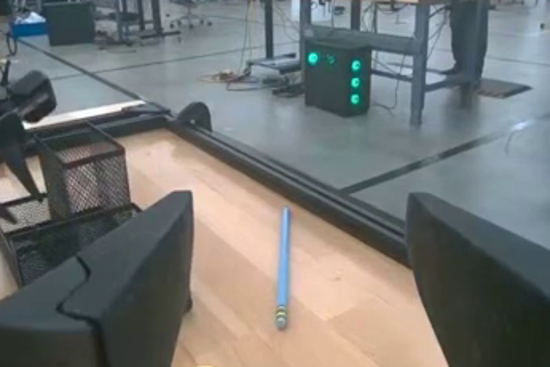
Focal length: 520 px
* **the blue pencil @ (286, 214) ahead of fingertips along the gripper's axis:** 36.6 centimetres
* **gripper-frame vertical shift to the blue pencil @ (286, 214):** down by 20.3 centimetres
